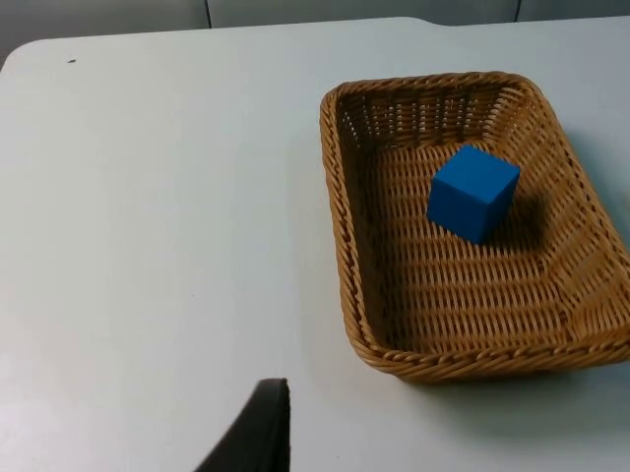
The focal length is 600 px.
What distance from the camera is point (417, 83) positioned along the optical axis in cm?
55.8

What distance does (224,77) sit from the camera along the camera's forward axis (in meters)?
0.691

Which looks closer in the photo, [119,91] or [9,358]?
[9,358]

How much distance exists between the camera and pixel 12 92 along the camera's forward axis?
682mm

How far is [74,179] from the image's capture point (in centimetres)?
58.6

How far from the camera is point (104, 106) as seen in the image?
0.660 m

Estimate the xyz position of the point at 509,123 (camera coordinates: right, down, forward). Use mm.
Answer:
(178, -115, 567)

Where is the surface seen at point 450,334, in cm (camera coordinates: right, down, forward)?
(9.8, 6.6, 45.2)

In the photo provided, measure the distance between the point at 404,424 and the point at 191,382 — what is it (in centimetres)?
15.5

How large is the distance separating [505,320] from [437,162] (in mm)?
180

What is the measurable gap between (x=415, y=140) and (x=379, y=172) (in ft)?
0.177

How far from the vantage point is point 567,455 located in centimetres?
39.9

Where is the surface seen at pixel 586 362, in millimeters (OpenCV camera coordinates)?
(165, 71, 375)

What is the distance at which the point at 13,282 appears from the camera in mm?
506

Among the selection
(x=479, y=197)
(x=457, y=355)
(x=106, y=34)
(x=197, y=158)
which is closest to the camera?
(x=457, y=355)

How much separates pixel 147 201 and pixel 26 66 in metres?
0.294

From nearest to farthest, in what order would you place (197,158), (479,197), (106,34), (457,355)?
(457,355), (479,197), (197,158), (106,34)

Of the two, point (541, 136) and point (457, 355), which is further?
point (541, 136)

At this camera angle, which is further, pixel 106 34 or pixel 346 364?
pixel 106 34

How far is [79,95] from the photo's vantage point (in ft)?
2.216

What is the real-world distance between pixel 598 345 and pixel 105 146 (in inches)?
19.15

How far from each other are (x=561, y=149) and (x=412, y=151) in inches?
5.57

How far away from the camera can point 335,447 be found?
0.407 m
